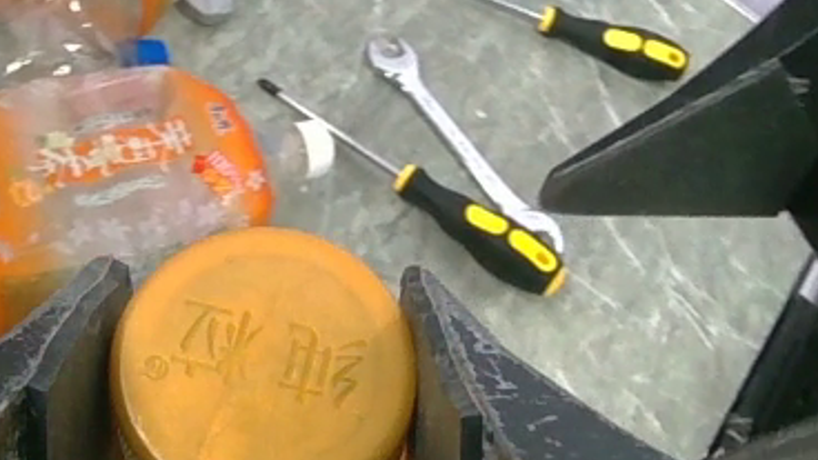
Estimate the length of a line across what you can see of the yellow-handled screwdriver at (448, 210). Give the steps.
Real size: about 20.1 cm
Edges: (259, 84), (560, 285)
Size in pixels = sqrt((560 - 259)^2 + (285 - 84)^2) = 362 px
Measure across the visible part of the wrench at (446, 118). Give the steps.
Real size: about 17.0 cm
Edges: (375, 38), (561, 248)
Size in pixels = sqrt((561 - 375)^2 + (248 - 38)^2) = 281 px
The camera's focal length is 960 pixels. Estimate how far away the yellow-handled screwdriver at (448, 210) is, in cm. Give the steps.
Distance from the camera = focal length * real size / size in pixels = 960 * 20.1 / 362 = 53.3 cm
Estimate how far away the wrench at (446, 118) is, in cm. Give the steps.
Distance from the camera = focal length * real size / size in pixels = 960 * 17.0 / 281 = 58.1 cm
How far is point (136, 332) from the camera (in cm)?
12.0
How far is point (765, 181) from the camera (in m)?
0.267
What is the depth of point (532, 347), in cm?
50.8
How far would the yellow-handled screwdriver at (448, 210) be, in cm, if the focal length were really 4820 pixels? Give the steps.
Distance from the camera = focal length * real size / size in pixels = 4820 * 20.1 / 362 = 267.6 cm
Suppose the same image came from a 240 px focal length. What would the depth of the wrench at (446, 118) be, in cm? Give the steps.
Distance from the camera = focal length * real size / size in pixels = 240 * 17.0 / 281 = 14.5 cm
